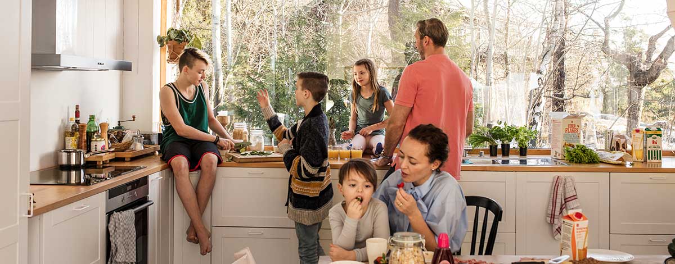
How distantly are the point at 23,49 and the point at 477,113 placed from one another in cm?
309

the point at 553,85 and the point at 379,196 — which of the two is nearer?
the point at 379,196

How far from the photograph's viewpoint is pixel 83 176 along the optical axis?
9.82 feet

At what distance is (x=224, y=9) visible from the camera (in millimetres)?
4465

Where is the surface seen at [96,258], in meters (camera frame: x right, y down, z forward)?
(-1.05, 0.55, 2.77)

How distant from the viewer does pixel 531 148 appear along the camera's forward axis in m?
4.47

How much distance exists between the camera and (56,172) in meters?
3.12

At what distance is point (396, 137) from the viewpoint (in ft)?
10.9

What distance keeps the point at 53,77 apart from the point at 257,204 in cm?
132

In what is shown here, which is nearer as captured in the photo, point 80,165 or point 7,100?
point 7,100

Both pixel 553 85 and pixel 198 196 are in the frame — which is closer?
pixel 198 196

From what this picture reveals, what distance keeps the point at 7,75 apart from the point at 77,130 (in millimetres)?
1478

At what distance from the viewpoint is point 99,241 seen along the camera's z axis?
9.21 ft

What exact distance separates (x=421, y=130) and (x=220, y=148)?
190cm

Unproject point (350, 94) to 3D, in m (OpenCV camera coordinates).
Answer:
(0.09, -0.26, 4.40)

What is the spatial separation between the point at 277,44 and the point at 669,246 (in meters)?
3.11

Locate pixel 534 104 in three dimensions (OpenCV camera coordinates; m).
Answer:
(1.38, -0.20, 4.47)

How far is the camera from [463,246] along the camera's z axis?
12.5 feet

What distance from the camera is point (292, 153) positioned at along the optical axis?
329cm

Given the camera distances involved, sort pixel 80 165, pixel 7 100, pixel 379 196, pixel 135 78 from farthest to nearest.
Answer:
pixel 135 78 → pixel 80 165 → pixel 379 196 → pixel 7 100

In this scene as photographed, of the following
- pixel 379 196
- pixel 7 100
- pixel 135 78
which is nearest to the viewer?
pixel 7 100

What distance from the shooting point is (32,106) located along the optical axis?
3137 millimetres

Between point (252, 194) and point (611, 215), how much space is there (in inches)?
83.4
